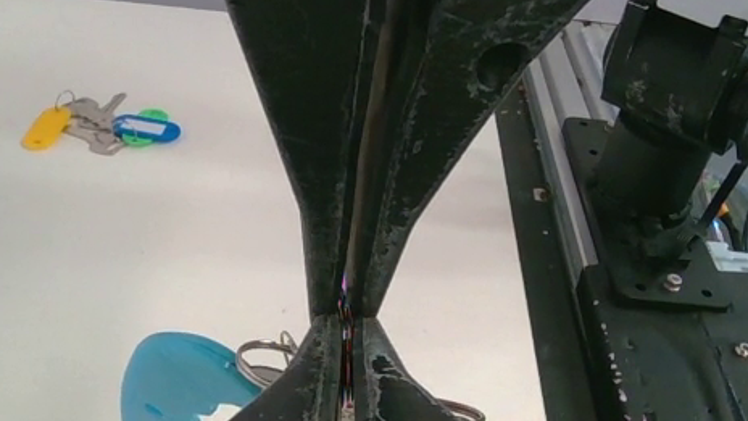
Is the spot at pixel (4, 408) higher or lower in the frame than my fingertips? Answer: lower
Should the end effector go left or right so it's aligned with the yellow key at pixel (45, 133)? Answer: left
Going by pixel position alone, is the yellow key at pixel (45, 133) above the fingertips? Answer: yes
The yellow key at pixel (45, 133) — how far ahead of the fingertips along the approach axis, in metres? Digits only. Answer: 0.295
